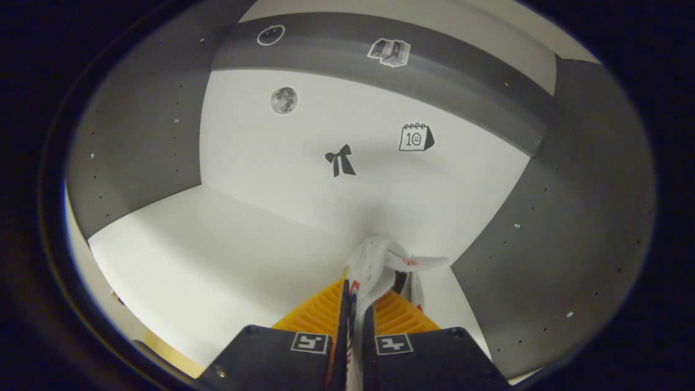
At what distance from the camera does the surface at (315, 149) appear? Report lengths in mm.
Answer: Around 241 mm
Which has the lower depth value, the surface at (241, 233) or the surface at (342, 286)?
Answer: The surface at (342, 286)
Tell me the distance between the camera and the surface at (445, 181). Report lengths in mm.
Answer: Around 226 mm
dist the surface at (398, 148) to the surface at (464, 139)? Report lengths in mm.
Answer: Around 82 mm
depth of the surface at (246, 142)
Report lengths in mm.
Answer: Around 254 mm
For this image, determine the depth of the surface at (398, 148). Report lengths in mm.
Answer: Around 220 mm
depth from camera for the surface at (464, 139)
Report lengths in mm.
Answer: Around 194 mm
